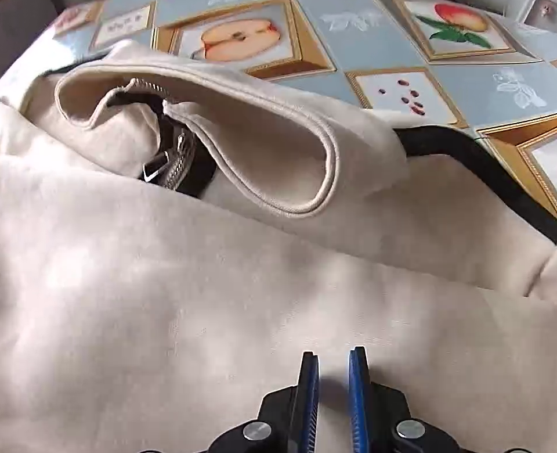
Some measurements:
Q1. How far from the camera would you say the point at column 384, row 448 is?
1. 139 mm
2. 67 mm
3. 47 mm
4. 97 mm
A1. 2

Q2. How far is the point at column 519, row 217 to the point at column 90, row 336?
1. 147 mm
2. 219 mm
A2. 2

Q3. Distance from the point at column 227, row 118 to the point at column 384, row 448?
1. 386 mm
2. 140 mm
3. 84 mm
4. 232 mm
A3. 2

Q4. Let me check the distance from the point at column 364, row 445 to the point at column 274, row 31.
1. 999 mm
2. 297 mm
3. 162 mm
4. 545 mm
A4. 2

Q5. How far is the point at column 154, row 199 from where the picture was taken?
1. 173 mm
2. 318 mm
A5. 1

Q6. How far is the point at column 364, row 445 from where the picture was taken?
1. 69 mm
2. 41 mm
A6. 1

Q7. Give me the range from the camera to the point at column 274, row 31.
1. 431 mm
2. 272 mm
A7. 2

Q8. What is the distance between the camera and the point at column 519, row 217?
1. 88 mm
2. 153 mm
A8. 2

